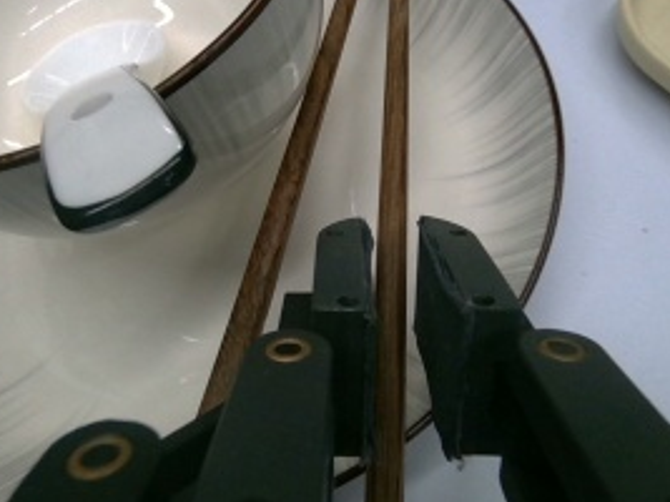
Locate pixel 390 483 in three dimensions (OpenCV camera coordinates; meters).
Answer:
(0.008, 0.032, 0.077)

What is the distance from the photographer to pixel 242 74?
0.098m

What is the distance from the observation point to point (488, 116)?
143 millimetres

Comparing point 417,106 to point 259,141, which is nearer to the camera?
point 259,141

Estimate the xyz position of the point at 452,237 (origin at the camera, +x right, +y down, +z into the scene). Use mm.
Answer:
(20, -2, 91)

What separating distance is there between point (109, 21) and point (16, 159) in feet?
0.293

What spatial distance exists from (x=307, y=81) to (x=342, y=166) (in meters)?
0.041

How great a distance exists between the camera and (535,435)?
2.45 inches

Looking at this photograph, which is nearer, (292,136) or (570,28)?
(292,136)

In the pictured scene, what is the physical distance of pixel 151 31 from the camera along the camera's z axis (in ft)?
0.509

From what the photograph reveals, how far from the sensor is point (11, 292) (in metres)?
0.151

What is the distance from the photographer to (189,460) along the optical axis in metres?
0.061

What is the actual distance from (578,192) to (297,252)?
0.078 meters

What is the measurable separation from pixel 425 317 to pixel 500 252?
44 mm

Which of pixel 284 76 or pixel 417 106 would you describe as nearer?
pixel 284 76

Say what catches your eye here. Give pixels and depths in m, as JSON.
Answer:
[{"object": "white spoon", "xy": [111, 144], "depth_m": 0.066}]

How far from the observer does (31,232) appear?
0.369 ft

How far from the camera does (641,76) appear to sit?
16.0cm
